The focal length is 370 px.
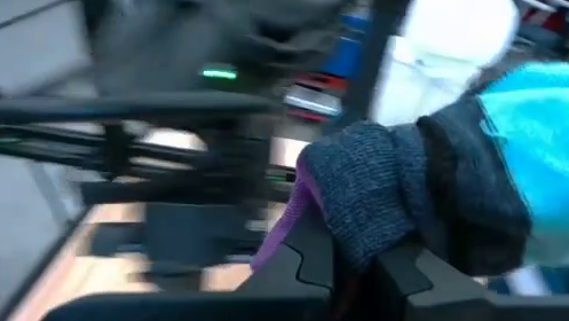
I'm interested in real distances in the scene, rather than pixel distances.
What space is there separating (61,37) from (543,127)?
10.719ft

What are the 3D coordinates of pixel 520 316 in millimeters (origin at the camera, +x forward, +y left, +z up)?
(34, -23, -15)

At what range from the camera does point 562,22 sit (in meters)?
3.073

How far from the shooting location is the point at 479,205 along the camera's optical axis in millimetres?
85

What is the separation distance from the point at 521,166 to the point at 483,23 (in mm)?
1582

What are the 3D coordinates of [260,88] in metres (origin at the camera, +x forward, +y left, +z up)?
(0.229, 0.014, 0.044)

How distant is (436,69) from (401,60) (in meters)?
0.165

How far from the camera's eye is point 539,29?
9.601 feet

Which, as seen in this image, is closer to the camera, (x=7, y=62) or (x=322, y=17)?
(x=322, y=17)

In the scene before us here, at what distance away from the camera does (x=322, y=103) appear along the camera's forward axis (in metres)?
2.027

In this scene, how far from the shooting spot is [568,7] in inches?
116.98

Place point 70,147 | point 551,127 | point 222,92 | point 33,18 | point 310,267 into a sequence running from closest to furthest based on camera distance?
point 310,267 → point 551,127 → point 222,92 → point 70,147 → point 33,18

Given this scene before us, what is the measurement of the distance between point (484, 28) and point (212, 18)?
4.982ft

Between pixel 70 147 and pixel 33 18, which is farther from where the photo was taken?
pixel 33 18

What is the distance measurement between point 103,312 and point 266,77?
0.205 m

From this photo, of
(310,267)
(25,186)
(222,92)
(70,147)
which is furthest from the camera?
(25,186)

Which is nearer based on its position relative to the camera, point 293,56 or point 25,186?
point 293,56

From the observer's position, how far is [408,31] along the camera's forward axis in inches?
58.91

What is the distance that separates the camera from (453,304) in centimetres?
4.5

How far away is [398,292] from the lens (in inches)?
2.39

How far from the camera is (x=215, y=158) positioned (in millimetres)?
217

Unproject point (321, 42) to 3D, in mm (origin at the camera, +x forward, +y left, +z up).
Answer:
(237, -24, 76)
